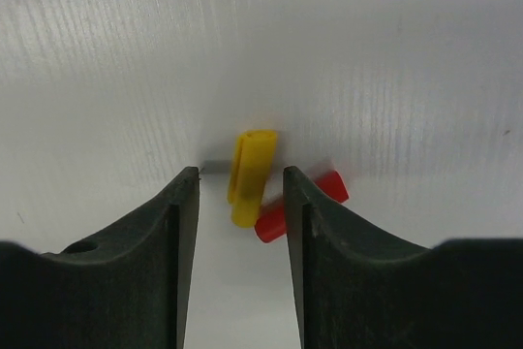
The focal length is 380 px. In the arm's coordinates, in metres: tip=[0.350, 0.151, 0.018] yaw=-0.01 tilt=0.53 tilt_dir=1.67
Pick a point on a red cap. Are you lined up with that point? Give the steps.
Red cap: pixel (270, 226)
Going straight down, the gripper lands at: (240, 174)
Offset right in the image ≈ 0.012 m
Offset up in the image ≈ -0.023 m
Image right, in the arm's axes = (cos(yaw), sin(yaw)) = (cos(-0.01), sin(-0.01)) = (1.000, -0.010)
Image up, in the arm's axes = (-sin(yaw), cos(yaw)) = (0.010, 1.000)
Move = offset right * image right + offset up * image up = 0.012 * (1.000, -0.010) + (-0.023) * (0.010, 1.000) = (0.012, -0.023) m
Target = tip + move = (0.350, 0.151) + (0.012, -0.023) = (0.362, 0.128) m
Length of the move = sqrt(0.012^2 + (-0.023)^2) = 0.026 m
Lined up (within 0.02 m)? 0.026 >= 0.02, so no
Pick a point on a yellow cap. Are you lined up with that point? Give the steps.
Yellow cap: pixel (255, 145)
Going straight down, the gripper lands at: (240, 174)
Offset right in the image ≈ 0.005 m
Offset up in the image ≈ 0.014 m
Image right, in the arm's axes = (cos(yaw), sin(yaw)) = (cos(-0.01), sin(-0.01)) = (1.000, -0.010)
Image up, in the arm's axes = (-sin(yaw), cos(yaw)) = (0.010, 1.000)
Move = offset right * image right + offset up * image up = 0.005 * (1.000, -0.010) + 0.014 * (0.010, 1.000) = (0.005, 0.014) m
Target = tip + move = (0.350, 0.151) + (0.005, 0.014) = (0.355, 0.165) m
Length of the move = sqrt(0.005^2 + 0.014^2) = 0.015 m
Lined up (within 0.02 m)? 0.015 < 0.02, so yes
